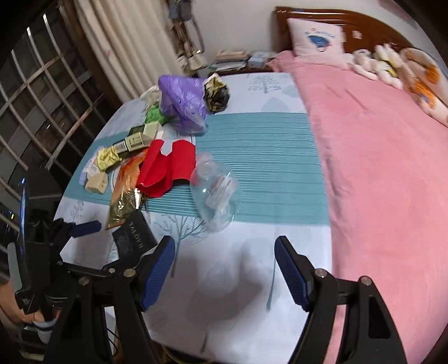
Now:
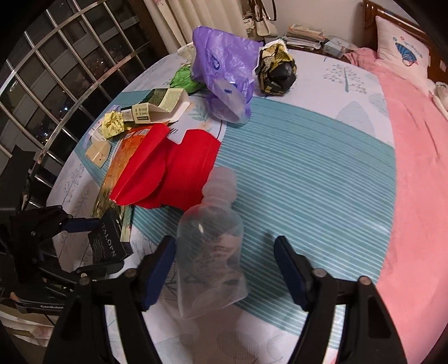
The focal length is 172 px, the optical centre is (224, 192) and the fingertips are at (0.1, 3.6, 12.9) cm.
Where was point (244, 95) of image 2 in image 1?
[200, 116]
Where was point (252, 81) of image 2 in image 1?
[203, 105]
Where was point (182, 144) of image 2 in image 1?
[173, 151]
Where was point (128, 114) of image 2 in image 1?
[122, 145]
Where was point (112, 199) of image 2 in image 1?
[140, 187]
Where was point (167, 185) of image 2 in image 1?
[169, 177]
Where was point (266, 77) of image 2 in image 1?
[212, 101]
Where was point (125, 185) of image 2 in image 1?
[144, 178]
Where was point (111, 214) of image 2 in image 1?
[138, 211]
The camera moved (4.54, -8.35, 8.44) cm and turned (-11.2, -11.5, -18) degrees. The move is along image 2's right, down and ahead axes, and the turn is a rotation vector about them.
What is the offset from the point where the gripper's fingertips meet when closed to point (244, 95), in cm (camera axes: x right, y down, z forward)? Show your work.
Same point in image 1: (200, 116)
Lens distortion: significant, but it mostly cancels in the depth
Without the rotation = (200, 116) rotated by (11.2, 11.5, 18) degrees = (267, 73)
Shift in x = 267 − 244 = 23 px
Pixels from centre = 267 − 224 = 43 px
Depth = (focal length × move right − pixels from centre × move ahead) ÷ shift = (172 × 4.54 − 43 × 8.44) ÷ 23 = (780.88 − 362.92) ÷ 23 = 417.96 ÷ 23 = 18.2 cm
Right of the camera ≈ 2.4 cm
Down from the camera ≈ -11.6 cm
Offset = (right, down, depth) − fingertips = (2.4, -11.6, 18.2) − (0.1, 3.6, 12.9) = (2.3, -15.2, 5.3) cm
Between the fingers? no
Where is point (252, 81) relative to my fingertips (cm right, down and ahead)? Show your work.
Same point in image 1: (203, 105)
Lens distortion: too large to triangulate
Estimated depth ≈ 18.3 cm
Right of the camera ≈ 3.6 cm
Down from the camera ≈ -14.1 cm
Offset = (right, down, depth) − fingertips = (3.6, -14.1, 18.3) − (0.1, 3.6, 12.9) = (3.5, -17.7, 5.4) cm
Between the fingers? no
